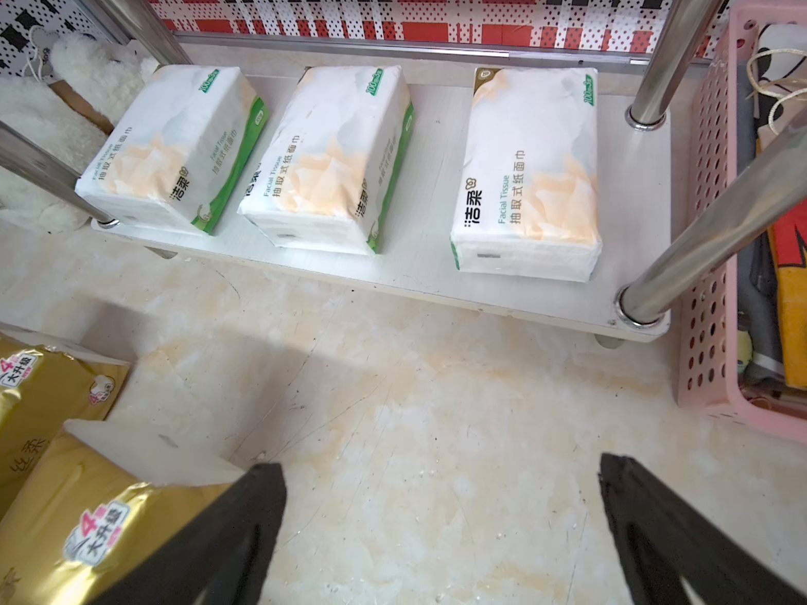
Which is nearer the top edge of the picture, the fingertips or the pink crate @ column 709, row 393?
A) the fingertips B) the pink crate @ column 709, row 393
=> B
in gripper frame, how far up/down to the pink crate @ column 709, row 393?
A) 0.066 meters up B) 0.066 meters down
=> B
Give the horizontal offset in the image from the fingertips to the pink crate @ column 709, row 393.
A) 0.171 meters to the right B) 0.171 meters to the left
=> A
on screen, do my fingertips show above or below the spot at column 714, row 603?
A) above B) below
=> A
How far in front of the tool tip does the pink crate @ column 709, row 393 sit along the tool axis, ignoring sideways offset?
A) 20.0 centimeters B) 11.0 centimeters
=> B
